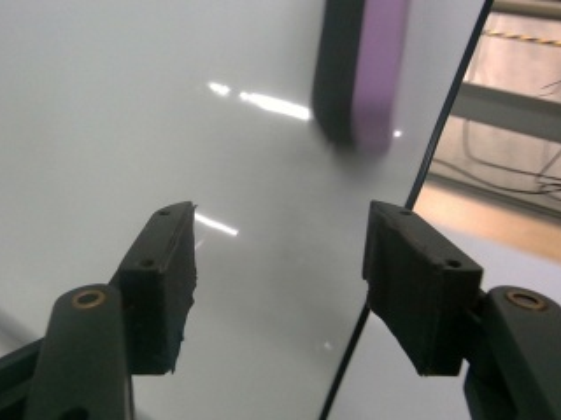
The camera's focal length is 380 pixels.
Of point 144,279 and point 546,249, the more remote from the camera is point 546,249.
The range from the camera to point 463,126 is 1789 millimeters.
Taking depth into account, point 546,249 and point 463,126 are 1533 millimeters apart.
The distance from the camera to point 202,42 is 206 millimeters.
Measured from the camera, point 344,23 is 185 millimeters away.
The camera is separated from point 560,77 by 1918 millimeters.
